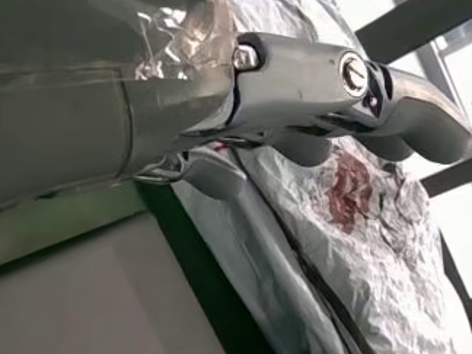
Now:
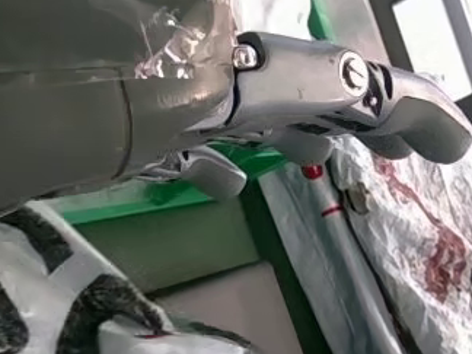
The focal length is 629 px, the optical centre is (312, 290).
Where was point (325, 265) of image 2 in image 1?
[220, 208]
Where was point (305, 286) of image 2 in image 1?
[202, 232]
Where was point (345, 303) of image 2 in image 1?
[247, 246]
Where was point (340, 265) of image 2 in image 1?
[235, 207]
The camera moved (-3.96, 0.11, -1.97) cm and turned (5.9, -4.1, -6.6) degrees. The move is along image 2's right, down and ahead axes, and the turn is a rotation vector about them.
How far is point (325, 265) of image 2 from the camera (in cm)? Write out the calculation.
Match in image 1: (220, 208)
Lens distortion: small
Corrected for the turn = (220, 208) rotated by (-5.9, 4.1, 6.6) degrees = (272, 266)
Disparity in x = 272 - 325 = -53 px
Pixels from centre = 272 - 312 = -40 px
Depth = (focal length · move right - pixels from centre · move ahead) / disparity = (629 · (-3.96) - (-40) · (-1.97)) / (-53) = (-2490.84 - 78.8) / (-53) = -2569.64 / (-53) = 48.5 cm
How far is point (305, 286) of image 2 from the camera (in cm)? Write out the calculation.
Match in image 1: (202, 232)
Lens distortion: small
Corrected for the turn = (202, 232) rotated by (-5.9, 4.1, 6.6) degrees = (252, 288)
Disparity in x = 252 - 305 = -53 px
Pixels from centre = 252 - 312 = -60 px
Depth = (focal length · move right - pixels from centre · move ahead) / disparity = (629 · (-3.96) - (-60) · (-1.97)) / (-53) = (-2490.84 - 118.2) / (-53) = -2609.04 / (-53) = 49.2 cm
